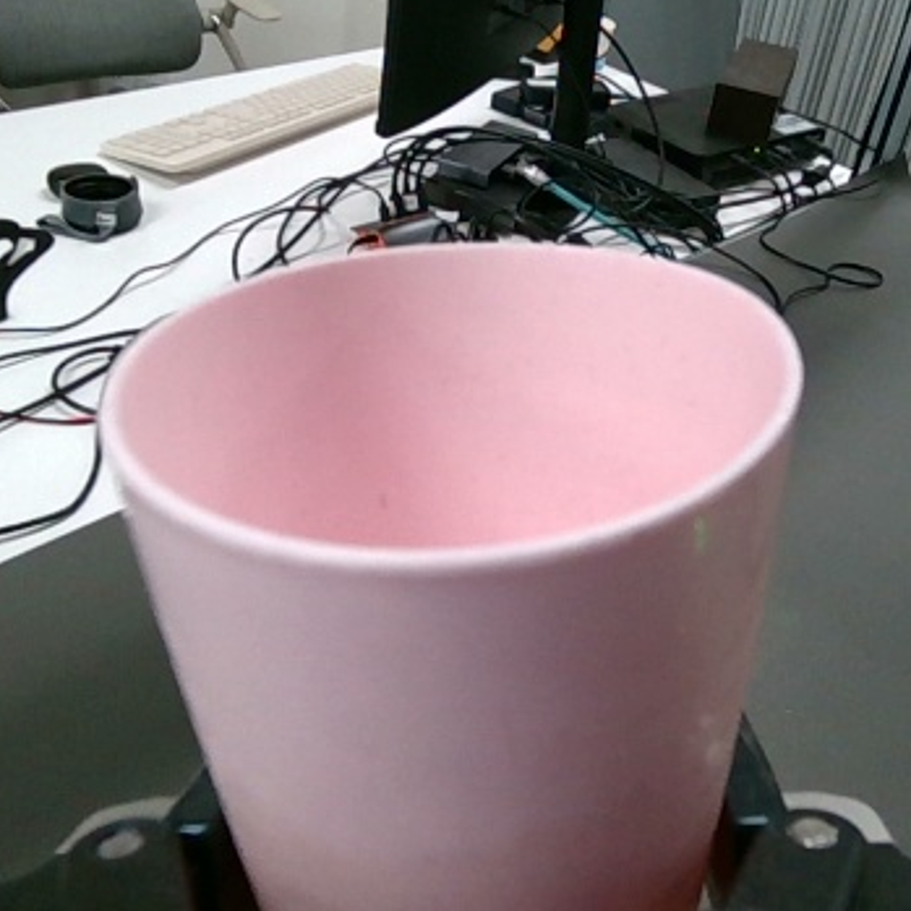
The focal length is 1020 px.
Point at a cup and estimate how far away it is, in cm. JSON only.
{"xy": [455, 492], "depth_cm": 14.2}
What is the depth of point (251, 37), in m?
2.098
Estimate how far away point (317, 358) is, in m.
0.125
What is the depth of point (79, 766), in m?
0.540
